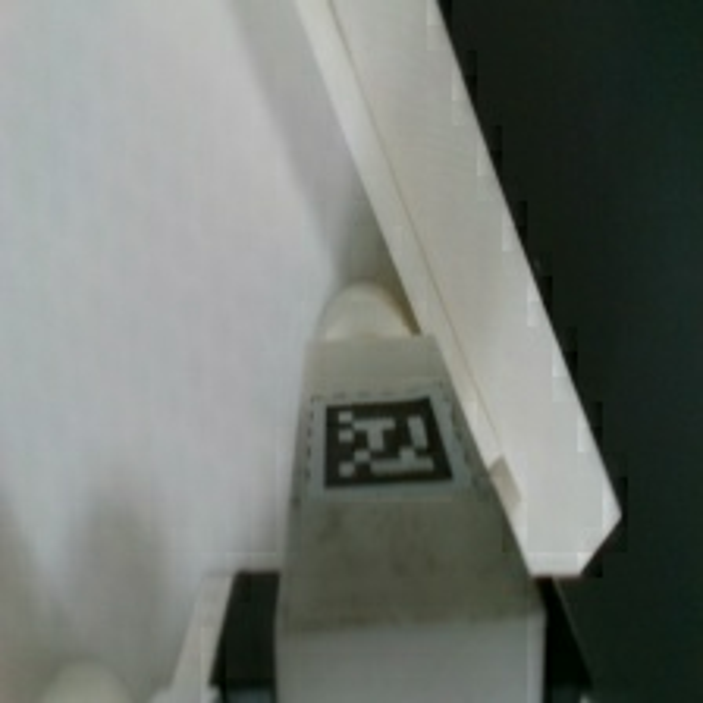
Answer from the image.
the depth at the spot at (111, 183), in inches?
5.8 in
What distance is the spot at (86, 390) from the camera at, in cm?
15.4 cm
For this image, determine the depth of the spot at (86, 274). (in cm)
15.0 cm
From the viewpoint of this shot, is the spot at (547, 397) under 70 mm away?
No
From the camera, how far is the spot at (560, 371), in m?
0.131 m
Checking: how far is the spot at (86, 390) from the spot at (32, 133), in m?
0.045 m
